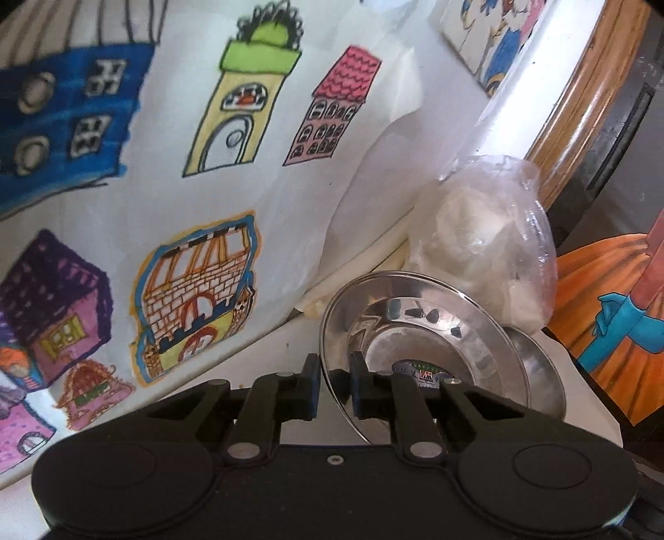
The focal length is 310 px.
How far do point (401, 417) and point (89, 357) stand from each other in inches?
4.97

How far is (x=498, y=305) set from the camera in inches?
11.51

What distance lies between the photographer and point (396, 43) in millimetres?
114

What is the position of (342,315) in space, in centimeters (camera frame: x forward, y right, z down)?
(18.8, 0.5, 1.8)

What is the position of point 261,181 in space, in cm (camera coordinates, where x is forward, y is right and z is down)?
(12.6, -3.2, -4.5)

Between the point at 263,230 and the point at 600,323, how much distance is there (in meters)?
0.778

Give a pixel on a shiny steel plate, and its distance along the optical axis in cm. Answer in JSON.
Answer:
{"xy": [419, 328], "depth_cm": 21.6}

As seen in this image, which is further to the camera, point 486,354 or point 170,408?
point 486,354

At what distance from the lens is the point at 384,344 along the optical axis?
203 mm

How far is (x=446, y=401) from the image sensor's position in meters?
0.086

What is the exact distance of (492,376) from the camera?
0.195m

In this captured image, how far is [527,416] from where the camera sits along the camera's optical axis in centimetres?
6.4

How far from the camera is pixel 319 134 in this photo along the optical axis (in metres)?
0.131

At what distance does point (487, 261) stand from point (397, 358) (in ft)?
0.410

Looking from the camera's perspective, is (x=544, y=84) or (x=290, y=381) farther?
(x=544, y=84)

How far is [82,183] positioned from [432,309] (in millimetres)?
217

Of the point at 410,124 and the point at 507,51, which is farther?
the point at 507,51

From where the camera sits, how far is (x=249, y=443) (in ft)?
0.199
